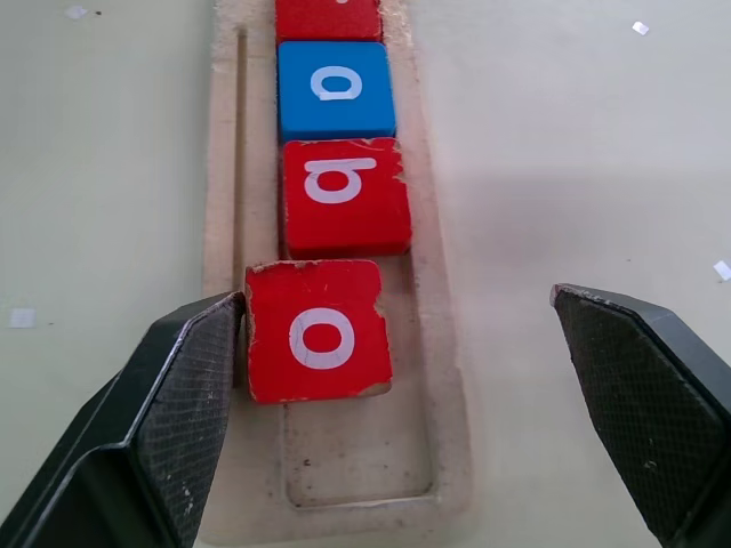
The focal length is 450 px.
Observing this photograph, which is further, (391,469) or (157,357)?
(391,469)

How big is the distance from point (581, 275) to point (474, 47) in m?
0.083

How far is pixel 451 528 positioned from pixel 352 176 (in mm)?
84

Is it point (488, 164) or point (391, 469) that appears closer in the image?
point (391, 469)

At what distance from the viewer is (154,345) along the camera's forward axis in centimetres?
6.8

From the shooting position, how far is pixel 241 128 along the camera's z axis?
12.3cm

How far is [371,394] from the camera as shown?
9.6 centimetres

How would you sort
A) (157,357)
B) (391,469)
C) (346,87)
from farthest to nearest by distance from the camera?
(346,87), (391,469), (157,357)

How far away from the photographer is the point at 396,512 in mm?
93

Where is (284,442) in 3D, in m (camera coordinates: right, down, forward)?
(-0.016, 0.036, 0.096)

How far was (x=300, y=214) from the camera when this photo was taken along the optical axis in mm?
111

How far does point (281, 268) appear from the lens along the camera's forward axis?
0.337 ft

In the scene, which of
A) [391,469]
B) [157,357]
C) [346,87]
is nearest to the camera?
[157,357]

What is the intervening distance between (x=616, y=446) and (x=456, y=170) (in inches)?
3.19

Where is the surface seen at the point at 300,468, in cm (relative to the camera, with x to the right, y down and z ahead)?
(-1.3, 4.1, 9.5)

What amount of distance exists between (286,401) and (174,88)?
9.6 centimetres

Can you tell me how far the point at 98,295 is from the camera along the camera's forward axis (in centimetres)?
10.7

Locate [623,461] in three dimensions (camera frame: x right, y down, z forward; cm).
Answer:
(4.5, 3.2, 7.7)

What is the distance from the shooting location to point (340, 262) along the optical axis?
0.343 feet

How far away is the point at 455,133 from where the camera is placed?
0.135 meters

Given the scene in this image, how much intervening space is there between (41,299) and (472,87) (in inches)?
5.25

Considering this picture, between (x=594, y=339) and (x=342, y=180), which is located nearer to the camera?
(x=594, y=339)

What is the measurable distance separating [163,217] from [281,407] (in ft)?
0.188
